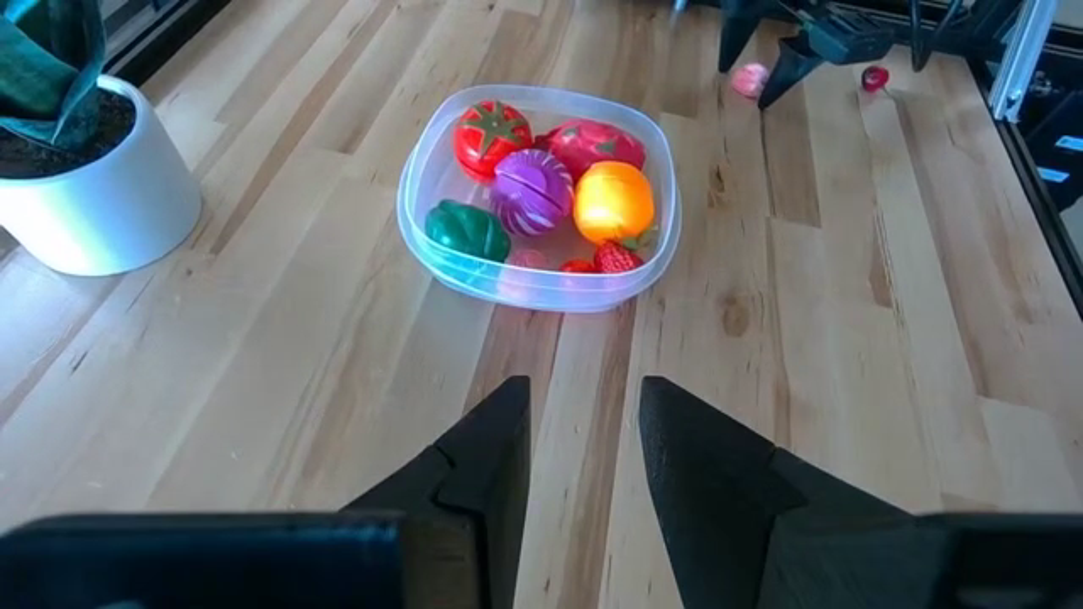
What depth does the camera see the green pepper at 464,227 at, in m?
0.316 metres

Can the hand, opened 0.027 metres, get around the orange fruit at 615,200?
nope

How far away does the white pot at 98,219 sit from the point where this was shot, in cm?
28.8 centimetres

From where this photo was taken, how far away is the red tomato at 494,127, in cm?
35.3 centimetres

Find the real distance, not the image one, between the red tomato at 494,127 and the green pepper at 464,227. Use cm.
8.1 centimetres

